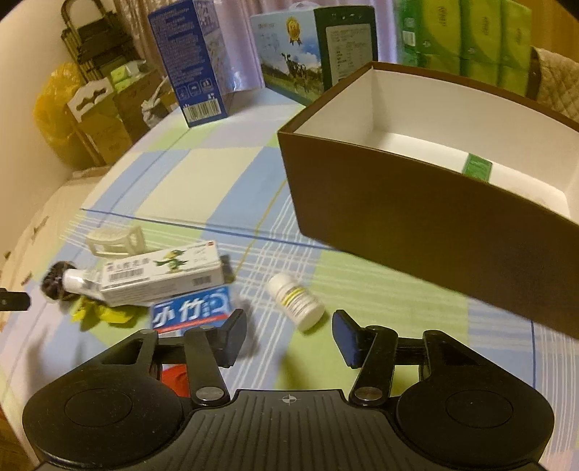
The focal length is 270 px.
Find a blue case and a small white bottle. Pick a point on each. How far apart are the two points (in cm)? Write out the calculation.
Blue case: at (192, 313), depth ≈ 20.7 cm
Small white bottle: at (297, 301), depth ≈ 20.6 cm
Difference across the image ≈ 8.6 cm
Depth difference = 20.7 − 20.6 = 0.1 cm
Distance = √(difference across the image² + depth difference²) = √(8.6² + 0.1²) = 8.6 cm
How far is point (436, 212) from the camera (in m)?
0.16
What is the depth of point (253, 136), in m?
0.44
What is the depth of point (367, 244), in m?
0.23
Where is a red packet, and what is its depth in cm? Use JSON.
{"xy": [176, 380], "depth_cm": 18.0}
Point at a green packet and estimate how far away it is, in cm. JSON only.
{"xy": [478, 167], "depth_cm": 22.0}
